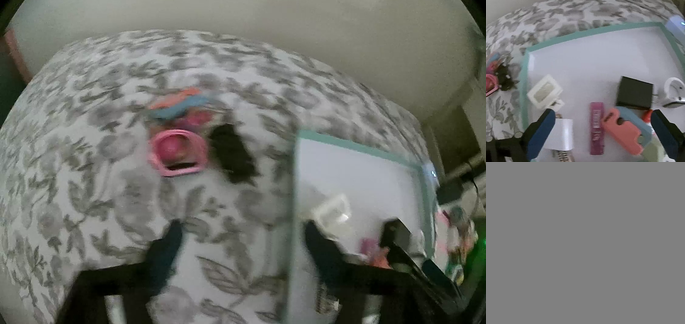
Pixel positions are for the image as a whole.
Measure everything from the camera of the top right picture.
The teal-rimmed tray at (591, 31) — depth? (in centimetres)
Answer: Approximately 21.7 cm.
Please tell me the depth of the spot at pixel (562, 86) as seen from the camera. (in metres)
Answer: Estimated at 0.209 m.
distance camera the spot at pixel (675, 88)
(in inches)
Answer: About 6.7 in from the camera.
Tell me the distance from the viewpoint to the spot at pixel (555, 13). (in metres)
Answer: 0.302 m, roughly.
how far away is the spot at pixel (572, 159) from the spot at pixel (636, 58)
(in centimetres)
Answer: Roughly 20.7 cm.
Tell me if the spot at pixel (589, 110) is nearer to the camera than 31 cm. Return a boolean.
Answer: true
